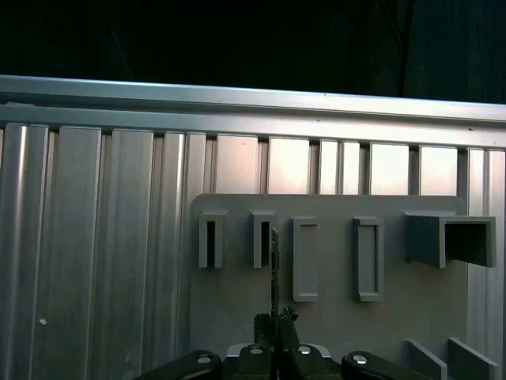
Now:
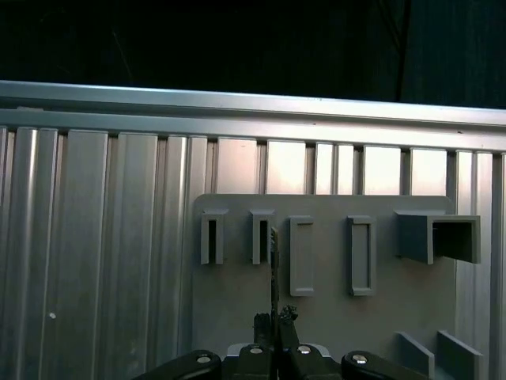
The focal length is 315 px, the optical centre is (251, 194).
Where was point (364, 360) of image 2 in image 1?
on the gripper
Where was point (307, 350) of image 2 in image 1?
on the gripper
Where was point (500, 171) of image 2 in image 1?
out of view
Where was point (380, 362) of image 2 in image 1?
on the gripper
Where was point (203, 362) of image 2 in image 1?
on the gripper
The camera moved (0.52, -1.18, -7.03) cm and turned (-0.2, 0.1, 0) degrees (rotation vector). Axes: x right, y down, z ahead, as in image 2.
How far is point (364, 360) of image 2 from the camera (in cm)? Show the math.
Match in image 1: it moves with the camera, so can't triangulate
Estimated depth ≈ 10.6 cm
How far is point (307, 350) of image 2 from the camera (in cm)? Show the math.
Match in image 1: it moves with the camera, so can't triangulate
Estimated depth ≈ 11.7 cm
